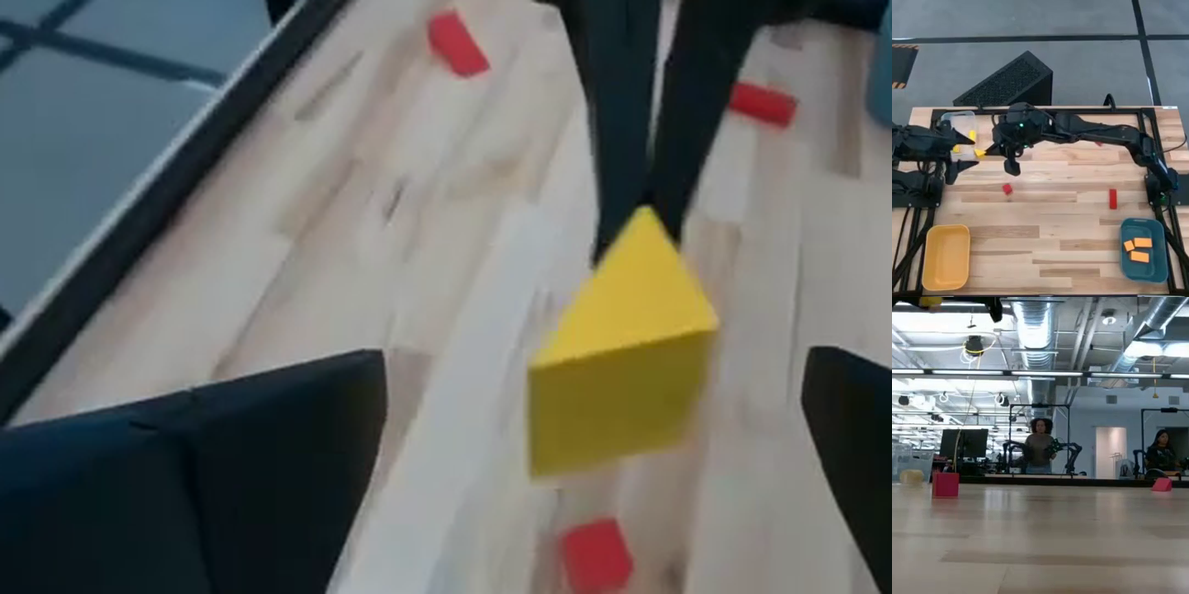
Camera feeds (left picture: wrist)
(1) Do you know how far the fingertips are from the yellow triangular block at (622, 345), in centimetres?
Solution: approximately 0.7cm
